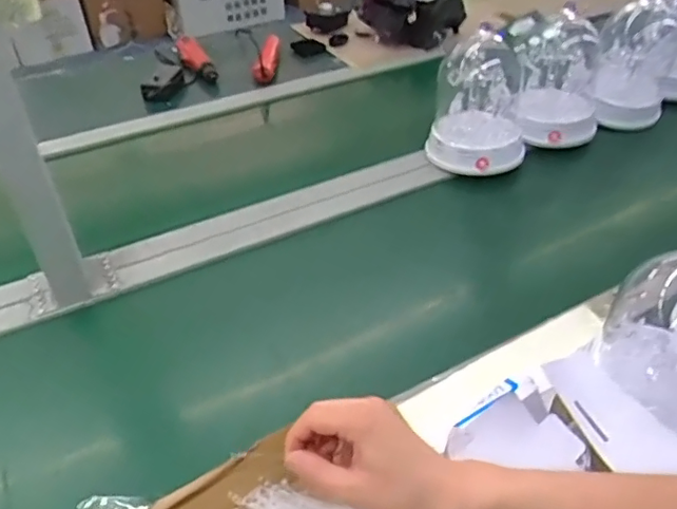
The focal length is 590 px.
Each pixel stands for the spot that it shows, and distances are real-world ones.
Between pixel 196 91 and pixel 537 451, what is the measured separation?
0.955 m

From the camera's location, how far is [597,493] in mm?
425

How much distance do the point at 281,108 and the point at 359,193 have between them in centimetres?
31.7

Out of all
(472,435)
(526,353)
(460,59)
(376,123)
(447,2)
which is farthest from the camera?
(376,123)

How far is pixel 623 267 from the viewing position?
1.377 meters

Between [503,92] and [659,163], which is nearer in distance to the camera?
[503,92]

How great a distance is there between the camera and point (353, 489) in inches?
17.06

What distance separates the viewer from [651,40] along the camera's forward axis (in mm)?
981

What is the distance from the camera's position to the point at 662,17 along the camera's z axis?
993 millimetres

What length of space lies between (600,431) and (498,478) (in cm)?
11.7

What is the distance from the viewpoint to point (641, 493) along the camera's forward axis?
1.380 ft

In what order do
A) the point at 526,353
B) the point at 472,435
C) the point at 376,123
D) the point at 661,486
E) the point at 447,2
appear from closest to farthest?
the point at 661,486 < the point at 472,435 < the point at 526,353 < the point at 447,2 < the point at 376,123

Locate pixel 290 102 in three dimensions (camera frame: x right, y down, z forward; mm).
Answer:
(-93, -293, 1149)

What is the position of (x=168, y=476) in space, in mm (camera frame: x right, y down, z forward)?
(-344, 448, 1197)

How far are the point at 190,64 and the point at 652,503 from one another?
1095 millimetres

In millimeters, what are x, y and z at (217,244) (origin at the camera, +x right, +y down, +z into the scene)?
(-166, -14, 817)

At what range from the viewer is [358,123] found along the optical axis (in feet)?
4.242

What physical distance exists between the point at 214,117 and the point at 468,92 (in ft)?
1.526

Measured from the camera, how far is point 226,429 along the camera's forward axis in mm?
1219

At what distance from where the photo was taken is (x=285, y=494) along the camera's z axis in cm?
51.9

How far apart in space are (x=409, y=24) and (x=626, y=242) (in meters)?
0.673

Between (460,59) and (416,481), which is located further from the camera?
(460,59)

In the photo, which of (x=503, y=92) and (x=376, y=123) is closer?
(x=503, y=92)
